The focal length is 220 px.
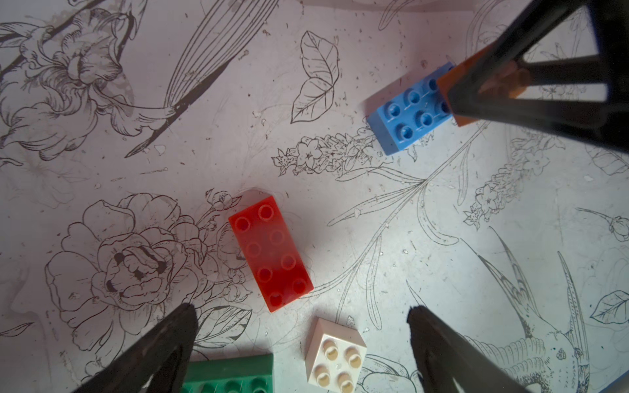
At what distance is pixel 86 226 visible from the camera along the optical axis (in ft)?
0.499

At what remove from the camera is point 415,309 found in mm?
93

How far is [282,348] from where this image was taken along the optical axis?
16.2 centimetres

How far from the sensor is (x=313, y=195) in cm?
16.5

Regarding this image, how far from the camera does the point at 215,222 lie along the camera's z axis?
0.159m

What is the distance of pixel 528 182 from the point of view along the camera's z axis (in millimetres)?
177

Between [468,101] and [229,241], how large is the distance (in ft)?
0.556

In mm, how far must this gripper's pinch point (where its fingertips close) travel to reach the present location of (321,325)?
71

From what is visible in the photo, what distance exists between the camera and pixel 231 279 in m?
0.160

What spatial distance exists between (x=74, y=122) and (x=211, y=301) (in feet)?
0.494

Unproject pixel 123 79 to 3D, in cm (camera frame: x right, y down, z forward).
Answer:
(-12.8, -7.5, 15.5)

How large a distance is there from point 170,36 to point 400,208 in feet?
0.678

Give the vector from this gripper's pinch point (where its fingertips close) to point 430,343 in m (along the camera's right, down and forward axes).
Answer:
(0.046, 0.001, -0.015)

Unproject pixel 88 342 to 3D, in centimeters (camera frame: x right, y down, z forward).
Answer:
(-14.8, 9.6, 15.1)

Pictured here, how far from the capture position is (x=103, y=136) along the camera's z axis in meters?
0.154

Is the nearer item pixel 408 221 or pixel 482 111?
pixel 482 111

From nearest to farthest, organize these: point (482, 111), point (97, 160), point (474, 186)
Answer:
point (482, 111), point (97, 160), point (474, 186)

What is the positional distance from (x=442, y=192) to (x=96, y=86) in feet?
0.864

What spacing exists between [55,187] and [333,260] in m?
0.200

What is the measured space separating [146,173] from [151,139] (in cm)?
2.3

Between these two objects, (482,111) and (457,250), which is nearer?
(482,111)

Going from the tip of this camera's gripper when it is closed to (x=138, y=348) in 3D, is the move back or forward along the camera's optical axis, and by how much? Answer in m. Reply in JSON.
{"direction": "back", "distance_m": 0.026}

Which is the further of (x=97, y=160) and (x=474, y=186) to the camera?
(x=474, y=186)

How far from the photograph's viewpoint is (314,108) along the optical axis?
165 millimetres

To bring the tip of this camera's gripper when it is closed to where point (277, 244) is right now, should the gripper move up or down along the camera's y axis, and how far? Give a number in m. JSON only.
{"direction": "up", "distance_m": 0.020}

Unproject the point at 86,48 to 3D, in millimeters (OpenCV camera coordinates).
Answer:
(-152, -95, 154)

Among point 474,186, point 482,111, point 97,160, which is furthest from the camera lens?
point 474,186
